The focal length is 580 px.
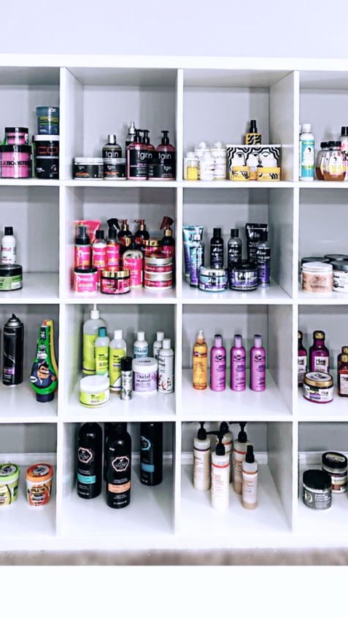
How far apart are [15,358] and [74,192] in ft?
2.06

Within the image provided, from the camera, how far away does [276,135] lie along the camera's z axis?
6.64ft

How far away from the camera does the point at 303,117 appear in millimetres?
2105

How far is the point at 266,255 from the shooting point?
201cm

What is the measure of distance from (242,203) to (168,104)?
46 centimetres

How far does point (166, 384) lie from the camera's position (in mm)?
2044

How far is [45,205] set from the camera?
2143 mm

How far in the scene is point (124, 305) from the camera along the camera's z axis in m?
2.19

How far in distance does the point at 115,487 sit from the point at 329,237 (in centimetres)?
119

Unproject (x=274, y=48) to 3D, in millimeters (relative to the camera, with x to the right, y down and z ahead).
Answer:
(368, -951, 2061)

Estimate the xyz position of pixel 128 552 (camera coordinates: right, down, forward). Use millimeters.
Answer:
(-146, 783, 1934)

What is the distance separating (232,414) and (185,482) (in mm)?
455

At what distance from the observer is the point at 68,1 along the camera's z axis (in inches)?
80.1

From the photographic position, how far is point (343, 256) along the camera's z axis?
2094mm

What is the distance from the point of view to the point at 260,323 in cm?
222

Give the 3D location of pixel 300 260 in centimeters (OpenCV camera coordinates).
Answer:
(47, -18, 217)

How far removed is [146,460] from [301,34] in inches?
65.2

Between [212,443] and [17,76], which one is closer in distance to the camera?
[17,76]

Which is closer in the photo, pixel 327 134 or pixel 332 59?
pixel 332 59

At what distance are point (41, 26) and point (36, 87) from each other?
216 millimetres
